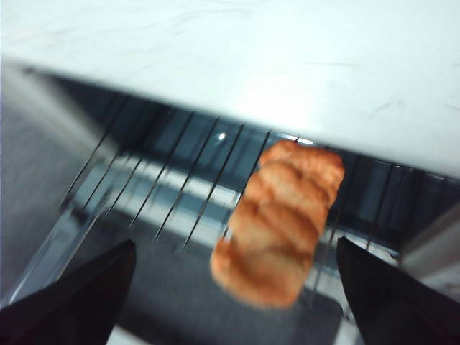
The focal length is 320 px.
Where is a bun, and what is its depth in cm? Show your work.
Location: (280, 223)
Edges: (246, 302), (303, 145)
Size in the image = sqrt((303 - 246)^2 + (302 - 145)^2) = 167 px
True size ≈ 9.5 cm
Depth = focal length * true size / size in the image = 320 * 9.5 / 167 = 18.2 cm
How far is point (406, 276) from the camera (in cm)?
9.1
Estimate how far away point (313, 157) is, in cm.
19.2
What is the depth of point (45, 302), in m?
0.079
